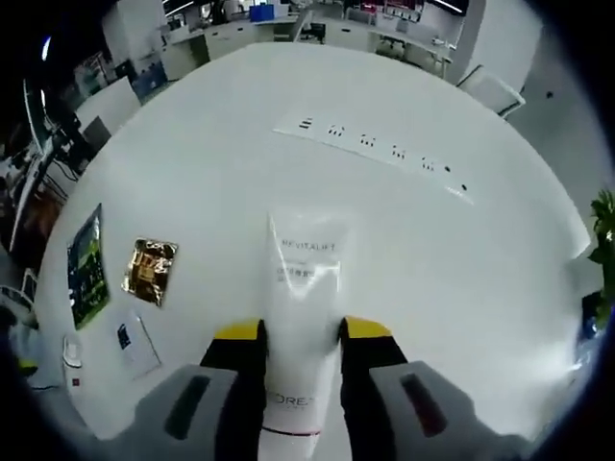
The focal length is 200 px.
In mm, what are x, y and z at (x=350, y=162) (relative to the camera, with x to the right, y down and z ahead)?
(50, -75, 212)

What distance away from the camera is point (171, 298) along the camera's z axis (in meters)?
0.146

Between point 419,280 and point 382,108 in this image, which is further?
point 382,108

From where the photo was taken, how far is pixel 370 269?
0.160m

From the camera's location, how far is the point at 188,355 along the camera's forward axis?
12.4 cm

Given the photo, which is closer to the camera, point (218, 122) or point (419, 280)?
point (419, 280)

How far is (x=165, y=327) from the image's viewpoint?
0.133 meters

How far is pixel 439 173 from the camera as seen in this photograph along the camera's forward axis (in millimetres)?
211

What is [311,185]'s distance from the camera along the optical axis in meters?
0.196

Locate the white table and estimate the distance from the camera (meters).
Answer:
(404, 240), 0.171 meters

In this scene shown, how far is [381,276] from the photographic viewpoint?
0.157 meters

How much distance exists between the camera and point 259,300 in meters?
0.149

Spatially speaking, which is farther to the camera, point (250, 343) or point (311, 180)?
point (311, 180)

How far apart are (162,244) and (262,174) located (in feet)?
0.422

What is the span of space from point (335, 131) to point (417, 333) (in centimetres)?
24.5

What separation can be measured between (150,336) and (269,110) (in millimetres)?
321

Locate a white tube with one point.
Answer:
(306, 274)

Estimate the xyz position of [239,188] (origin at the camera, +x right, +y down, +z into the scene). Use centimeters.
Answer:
(-6.7, -4.2, 19.6)

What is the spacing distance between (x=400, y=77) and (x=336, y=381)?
23.94 inches
